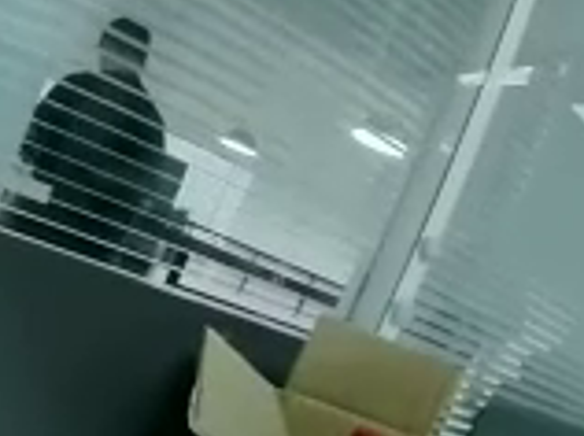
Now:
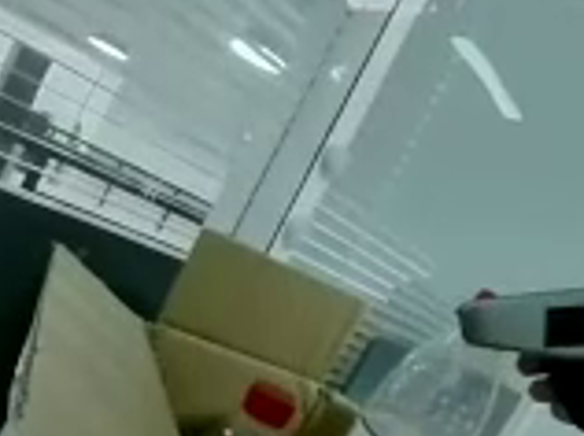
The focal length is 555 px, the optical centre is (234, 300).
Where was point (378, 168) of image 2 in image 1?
[487, 235]
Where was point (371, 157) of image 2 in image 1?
[476, 226]
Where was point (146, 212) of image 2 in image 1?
[281, 298]
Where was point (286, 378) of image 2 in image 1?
[392, 434]
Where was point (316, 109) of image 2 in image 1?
[422, 185]
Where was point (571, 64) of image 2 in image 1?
out of view
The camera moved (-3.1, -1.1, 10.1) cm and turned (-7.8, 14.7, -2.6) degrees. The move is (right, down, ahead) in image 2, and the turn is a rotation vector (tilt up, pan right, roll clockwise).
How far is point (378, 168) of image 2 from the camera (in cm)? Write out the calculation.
Match in image 1: (487, 235)
Lens distortion: too large to triangulate
Depth by eye ≈ 70.9 cm
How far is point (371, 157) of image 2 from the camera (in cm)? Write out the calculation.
Match in image 1: (476, 226)
Lens distortion: too large to triangulate
Depth by eye ≈ 69.2 cm
